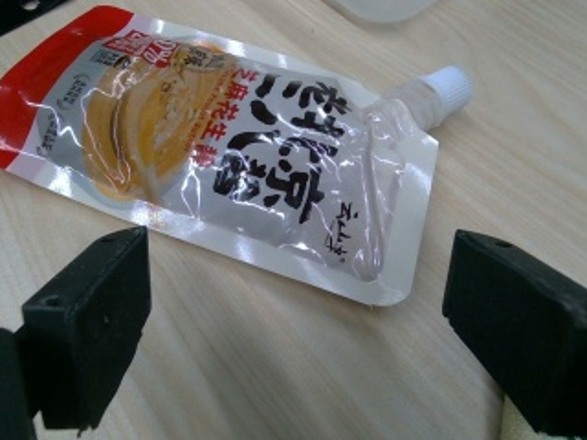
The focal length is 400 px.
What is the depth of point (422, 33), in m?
0.187
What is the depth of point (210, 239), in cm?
13.6
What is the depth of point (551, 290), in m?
0.067
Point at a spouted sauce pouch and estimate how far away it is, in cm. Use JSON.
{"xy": [219, 145], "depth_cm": 13.8}
